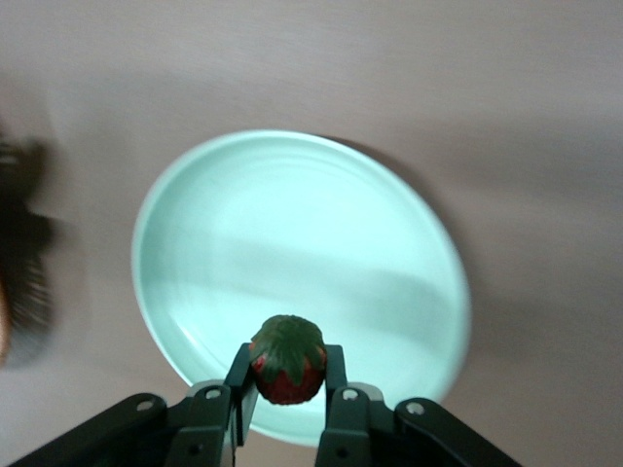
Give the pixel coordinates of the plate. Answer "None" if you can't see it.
column 224, row 243
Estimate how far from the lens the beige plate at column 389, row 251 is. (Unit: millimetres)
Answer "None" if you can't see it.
None
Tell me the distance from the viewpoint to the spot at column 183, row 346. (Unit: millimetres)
259 mm
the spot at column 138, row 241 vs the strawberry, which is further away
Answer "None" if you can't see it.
the spot at column 138, row 241
